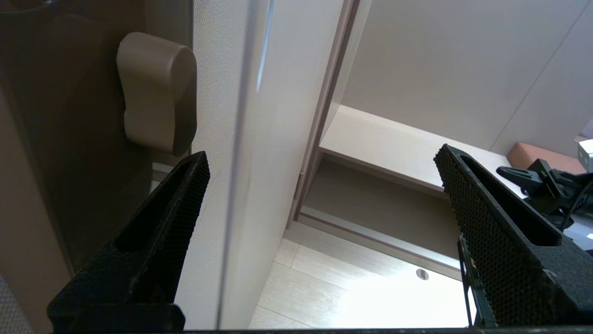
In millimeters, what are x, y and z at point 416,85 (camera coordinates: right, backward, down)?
(504, -1268, -363)

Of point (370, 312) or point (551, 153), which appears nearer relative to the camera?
point (370, 312)

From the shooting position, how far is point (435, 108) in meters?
1.310

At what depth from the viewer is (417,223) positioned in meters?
1.411

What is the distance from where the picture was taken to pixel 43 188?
77 millimetres

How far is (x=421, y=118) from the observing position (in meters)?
1.347

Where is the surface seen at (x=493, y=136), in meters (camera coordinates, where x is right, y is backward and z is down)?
(0.869, -1.329, -0.158)

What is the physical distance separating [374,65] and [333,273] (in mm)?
861

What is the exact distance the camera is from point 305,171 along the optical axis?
3.745 ft

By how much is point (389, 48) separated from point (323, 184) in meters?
0.657

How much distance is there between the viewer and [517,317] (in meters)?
0.076

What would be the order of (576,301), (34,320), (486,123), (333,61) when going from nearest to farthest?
(576,301)
(34,320)
(333,61)
(486,123)

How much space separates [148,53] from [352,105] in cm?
134.9

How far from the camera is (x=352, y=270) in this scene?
1212mm

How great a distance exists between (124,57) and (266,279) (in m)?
1.079

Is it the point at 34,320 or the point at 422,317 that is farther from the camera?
the point at 422,317

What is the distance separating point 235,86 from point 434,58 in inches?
45.67

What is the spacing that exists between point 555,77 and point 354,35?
83.6 cm

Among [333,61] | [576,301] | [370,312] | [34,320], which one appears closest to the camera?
[576,301]

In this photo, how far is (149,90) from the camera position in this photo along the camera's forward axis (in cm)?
8.9

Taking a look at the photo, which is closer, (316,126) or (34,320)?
(34,320)

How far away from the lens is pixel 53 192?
0.080m

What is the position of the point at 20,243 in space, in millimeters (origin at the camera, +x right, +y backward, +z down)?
(-80, -87, 21)
